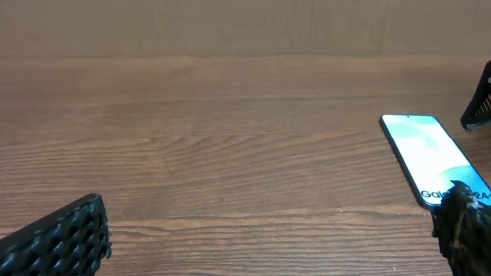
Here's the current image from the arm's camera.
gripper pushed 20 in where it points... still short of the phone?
no
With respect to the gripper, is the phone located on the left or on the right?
Easy: right.
